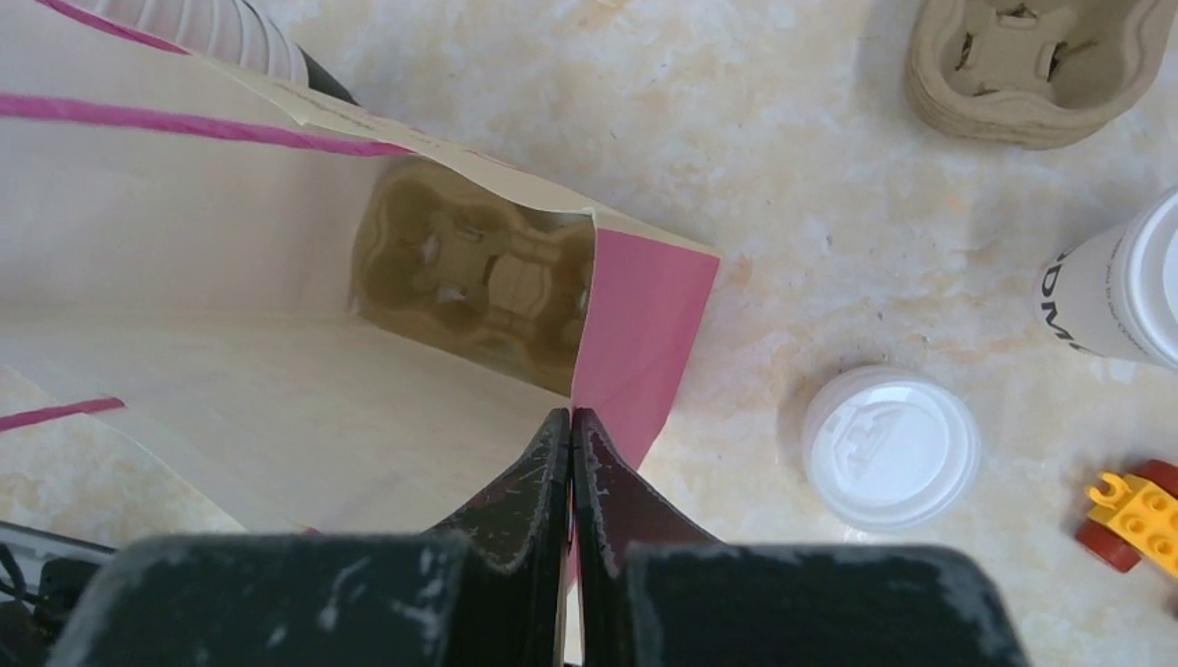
Any idea how wide the lid seen at column 889, row 424 is in centimeters?

9.0

